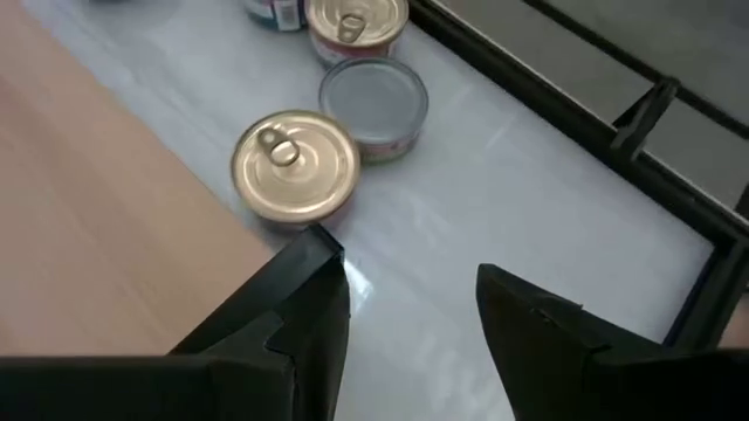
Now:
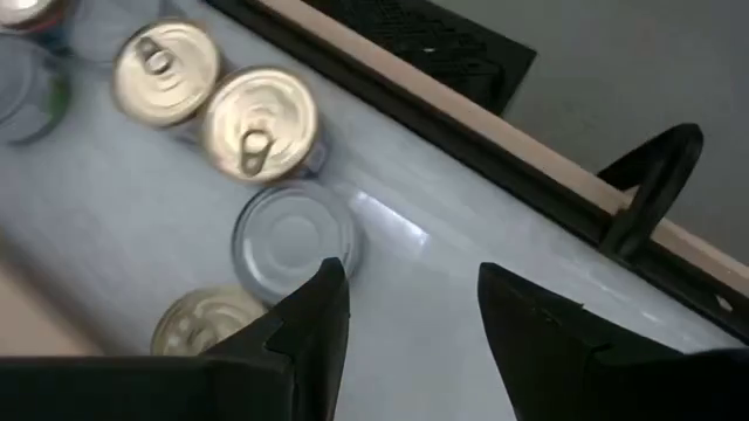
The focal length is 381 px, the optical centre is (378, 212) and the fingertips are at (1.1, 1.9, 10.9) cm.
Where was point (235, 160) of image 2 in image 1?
[334, 31]
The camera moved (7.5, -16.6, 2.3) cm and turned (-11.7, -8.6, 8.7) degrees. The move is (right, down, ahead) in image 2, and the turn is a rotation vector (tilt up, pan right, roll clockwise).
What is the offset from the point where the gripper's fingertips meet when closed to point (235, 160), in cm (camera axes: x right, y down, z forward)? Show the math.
Match in image 1: (334, 31)
Lens distortion: small
Without the rotation = (334, 31) rotated by (11.7, 8.6, -8.7) degrees = (353, -67)
Shift in y = -67 − 160 = -227 px
Pixels from centre = -67 − 212 = -279 px
Depth = (focal length × move down − pixels from centre × move ahead) / shift = (381 × (-16.6) − (-279) × 2.3) / (-227) = (-6324.6 − (-641.7)) / (-227) = -5682.9 / (-227) = 25.0 cm
Right of the camera = (x − centre x) × depth / focal length = (235 − 378) × 25.0 / 381 = -9.4 cm
Down from the camera = (y − centre y) × depth / focal length = (160 − 212) × 25.0 / 381 = -3.4 cm
From the fingertips = (right, down, depth) − fingertips = (-9.4, -3.4, 25.0) − (1.1, 1.9, 10.9) = (-10.5, -5.3, 14.1) cm
Is that point where the fingertips would close? no
